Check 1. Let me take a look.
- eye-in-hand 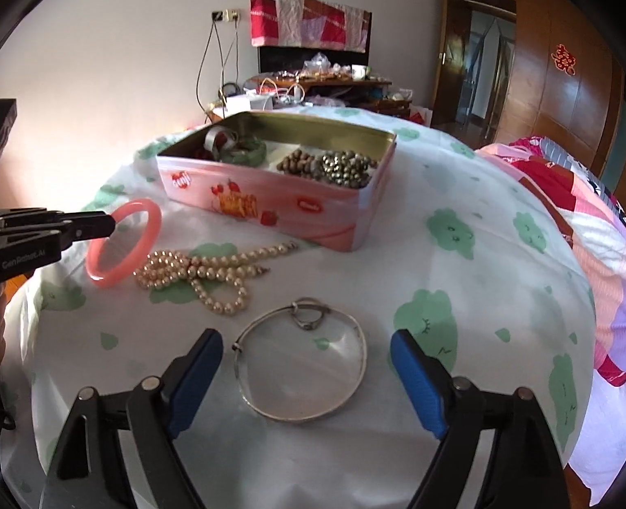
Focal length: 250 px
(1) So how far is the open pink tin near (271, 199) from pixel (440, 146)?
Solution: Straight-line distance, the open pink tin near (271, 199) to pixel (440, 146): 0.298 m.
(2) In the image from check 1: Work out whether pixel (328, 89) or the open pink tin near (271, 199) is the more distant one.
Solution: Comparing the open pink tin near (271, 199) and pixel (328, 89), the more distant object is pixel (328, 89).
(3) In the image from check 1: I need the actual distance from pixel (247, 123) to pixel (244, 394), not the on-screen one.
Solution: Going straight from pixel (247, 123) to pixel (244, 394) covers 0.305 m.
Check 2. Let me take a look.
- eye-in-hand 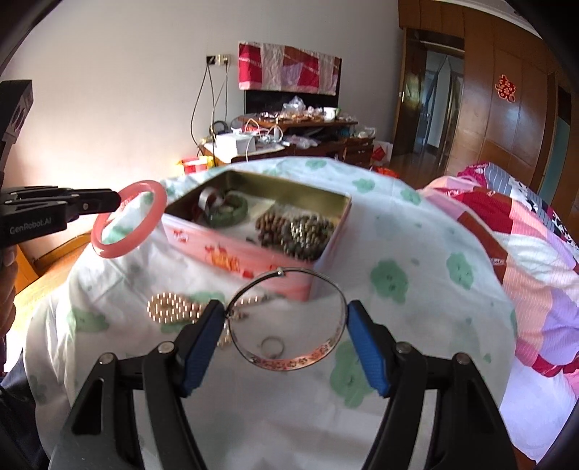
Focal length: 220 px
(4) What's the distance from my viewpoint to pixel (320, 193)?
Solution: The distance between the lens and pixel (320, 193) is 0.291 m.
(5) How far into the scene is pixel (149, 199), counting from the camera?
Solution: The z-distance from the camera to pixel (149, 199) is 0.313 m.
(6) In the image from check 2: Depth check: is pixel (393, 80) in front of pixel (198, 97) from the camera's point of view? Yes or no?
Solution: No
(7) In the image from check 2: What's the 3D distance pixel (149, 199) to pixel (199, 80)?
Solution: The vector from pixel (149, 199) to pixel (199, 80) has a length of 1.293 m.
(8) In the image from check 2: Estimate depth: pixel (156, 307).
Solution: Pixel (156, 307) is at a depth of 0.179 m.
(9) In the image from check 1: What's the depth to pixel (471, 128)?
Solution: Seen from the camera, pixel (471, 128) lies at a depth of 3.088 m.
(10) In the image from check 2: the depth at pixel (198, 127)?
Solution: Looking through the camera, pixel (198, 127) is about 1.262 m away.
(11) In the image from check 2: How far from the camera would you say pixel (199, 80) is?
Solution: From where the picture was taken, pixel (199, 80) is about 1.065 m away.
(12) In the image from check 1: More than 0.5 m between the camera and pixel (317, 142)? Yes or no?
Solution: No
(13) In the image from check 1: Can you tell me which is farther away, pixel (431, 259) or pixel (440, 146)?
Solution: Ranking pixel (431, 259) and pixel (440, 146) by depth, the farther comes out as pixel (440, 146).
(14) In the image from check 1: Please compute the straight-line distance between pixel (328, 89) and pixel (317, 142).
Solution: The estimated distance from pixel (317, 142) to pixel (328, 89) is 1.394 m.
